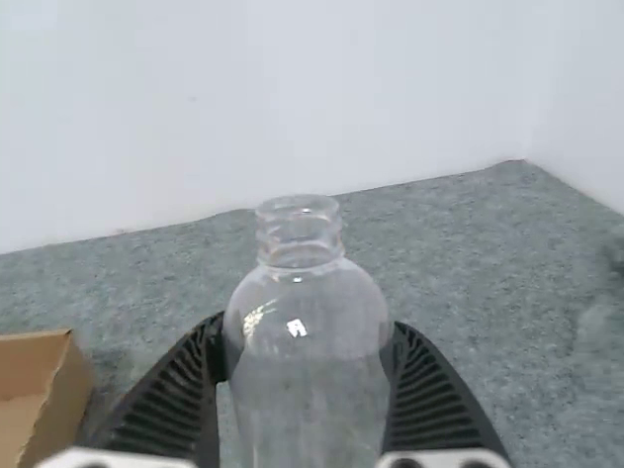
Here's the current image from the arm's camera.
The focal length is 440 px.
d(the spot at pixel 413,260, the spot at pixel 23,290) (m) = 0.36
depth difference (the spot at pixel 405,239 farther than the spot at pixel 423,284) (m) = 0.06
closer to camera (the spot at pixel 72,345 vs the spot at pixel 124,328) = spot at pixel 72,345
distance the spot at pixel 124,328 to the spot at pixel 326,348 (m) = 0.30
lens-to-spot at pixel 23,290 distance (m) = 0.41
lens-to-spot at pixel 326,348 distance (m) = 0.11
